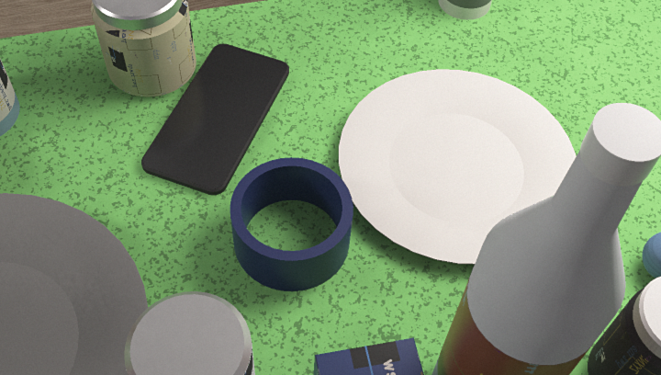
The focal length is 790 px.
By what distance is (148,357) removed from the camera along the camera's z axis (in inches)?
17.94

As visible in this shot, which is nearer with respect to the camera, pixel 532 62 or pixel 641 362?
pixel 641 362

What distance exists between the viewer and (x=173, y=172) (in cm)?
65.5

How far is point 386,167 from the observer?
26.39 inches

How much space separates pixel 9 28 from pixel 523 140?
159.5 cm

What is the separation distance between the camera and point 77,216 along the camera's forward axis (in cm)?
61.4

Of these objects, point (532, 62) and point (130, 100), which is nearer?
point (130, 100)

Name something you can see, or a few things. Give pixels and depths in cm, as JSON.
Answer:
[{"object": "bottle", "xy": [547, 278], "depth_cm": 37.5}, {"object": "jar", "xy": [658, 346], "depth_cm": 48.2}, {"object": "plate", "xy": [449, 159], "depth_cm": 67.9}, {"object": "phone", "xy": [216, 119], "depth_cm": 68.8}]

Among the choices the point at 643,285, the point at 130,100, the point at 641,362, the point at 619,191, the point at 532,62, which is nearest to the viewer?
the point at 619,191

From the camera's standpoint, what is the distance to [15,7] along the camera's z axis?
1.97 metres

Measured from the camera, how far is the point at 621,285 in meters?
0.39

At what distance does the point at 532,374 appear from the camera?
1.415 feet

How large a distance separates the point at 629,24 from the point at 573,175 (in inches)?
20.18

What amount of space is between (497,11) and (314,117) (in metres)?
0.23

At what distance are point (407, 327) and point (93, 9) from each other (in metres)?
0.36

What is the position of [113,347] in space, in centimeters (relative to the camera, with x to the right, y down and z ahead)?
(-15.4, 11.4, 56.1)

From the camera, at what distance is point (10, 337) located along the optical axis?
57.1cm

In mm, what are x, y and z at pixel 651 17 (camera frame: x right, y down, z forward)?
(323, -171, 796)
